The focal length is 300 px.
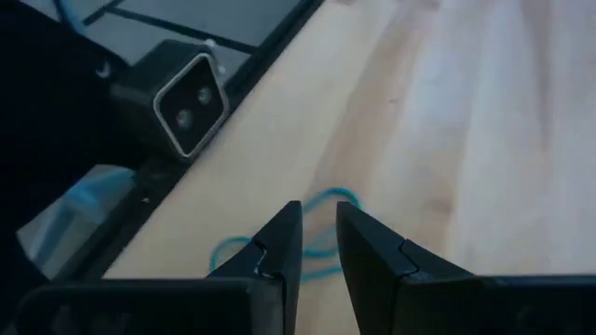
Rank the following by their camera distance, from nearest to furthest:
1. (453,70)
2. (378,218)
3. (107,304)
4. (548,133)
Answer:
(107,304) < (378,218) < (548,133) < (453,70)

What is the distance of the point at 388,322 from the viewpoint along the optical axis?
0.066 metres

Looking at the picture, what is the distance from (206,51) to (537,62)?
24.1 cm

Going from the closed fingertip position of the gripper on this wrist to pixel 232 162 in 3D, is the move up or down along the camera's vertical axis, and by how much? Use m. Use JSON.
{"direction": "up", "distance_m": 0.020}

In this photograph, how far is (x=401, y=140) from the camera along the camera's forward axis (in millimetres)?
185

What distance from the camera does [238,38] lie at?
24.8 centimetres

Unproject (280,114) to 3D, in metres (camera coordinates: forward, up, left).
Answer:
(0.197, 0.033, 0.010)

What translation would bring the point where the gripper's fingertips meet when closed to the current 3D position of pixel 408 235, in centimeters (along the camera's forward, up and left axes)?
(4.1, -1.6, -4.5)

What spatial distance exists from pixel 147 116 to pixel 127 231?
60 millimetres

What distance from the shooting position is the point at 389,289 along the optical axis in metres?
0.066

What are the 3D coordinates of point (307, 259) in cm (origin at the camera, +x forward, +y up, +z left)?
(14.4, -4.4, -0.5)

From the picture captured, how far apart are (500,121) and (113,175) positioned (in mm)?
240

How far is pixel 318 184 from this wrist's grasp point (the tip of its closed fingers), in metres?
0.058

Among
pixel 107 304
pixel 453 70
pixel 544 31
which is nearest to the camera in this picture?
pixel 107 304

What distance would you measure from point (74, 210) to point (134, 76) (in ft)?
0.271

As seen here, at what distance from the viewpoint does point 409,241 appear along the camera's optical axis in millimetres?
76

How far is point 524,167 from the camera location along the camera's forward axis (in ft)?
0.567

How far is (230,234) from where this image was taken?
5.93 inches

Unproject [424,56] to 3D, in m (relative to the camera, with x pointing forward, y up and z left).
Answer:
(0.232, 0.084, -0.098)

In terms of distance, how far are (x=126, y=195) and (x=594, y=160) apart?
0.877ft

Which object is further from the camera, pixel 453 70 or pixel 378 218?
pixel 453 70

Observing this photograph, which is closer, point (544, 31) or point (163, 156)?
point (163, 156)

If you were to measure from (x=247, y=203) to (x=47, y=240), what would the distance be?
0.102m

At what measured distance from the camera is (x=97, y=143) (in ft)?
0.557

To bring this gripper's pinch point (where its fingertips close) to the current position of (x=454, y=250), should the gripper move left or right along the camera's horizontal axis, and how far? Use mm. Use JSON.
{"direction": "right", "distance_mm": 66}

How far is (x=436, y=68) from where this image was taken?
223mm
